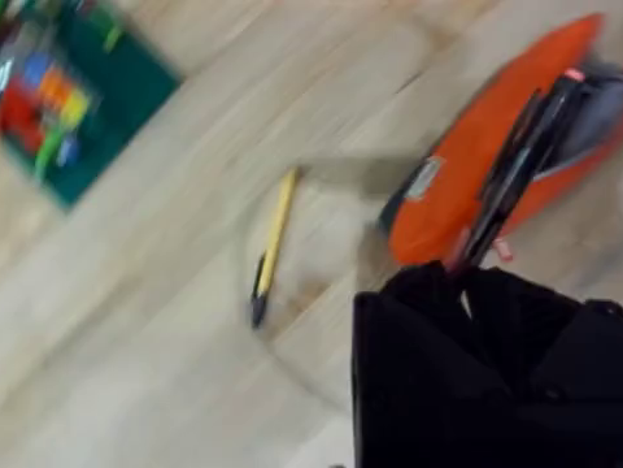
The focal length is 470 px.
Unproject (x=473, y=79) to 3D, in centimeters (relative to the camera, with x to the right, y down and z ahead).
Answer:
(14.6, -13.8, 41.8)

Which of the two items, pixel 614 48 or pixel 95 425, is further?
pixel 95 425

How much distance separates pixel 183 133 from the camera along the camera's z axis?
1.476ft

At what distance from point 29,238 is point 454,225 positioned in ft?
1.30

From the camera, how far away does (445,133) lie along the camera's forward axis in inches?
16.60

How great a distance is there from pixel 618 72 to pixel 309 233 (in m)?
0.29

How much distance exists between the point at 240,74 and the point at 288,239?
15.8cm

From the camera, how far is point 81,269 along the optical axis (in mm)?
464

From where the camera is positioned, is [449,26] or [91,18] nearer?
[449,26]

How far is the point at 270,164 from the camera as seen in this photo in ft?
1.45

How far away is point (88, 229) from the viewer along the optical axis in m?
0.46

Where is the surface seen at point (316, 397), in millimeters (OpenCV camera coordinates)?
(5, 151, 439)

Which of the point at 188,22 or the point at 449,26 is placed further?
the point at 188,22

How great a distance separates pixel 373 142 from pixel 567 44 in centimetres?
17.0

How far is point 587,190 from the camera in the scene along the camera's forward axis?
0.41m

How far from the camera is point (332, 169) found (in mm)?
434

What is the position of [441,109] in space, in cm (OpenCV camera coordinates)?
(11.8, -11.2, 42.2)

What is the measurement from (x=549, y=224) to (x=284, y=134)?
0.25 meters

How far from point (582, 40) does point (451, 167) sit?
128 mm

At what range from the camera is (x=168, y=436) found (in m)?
0.46

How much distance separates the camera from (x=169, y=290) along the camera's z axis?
17.88 inches
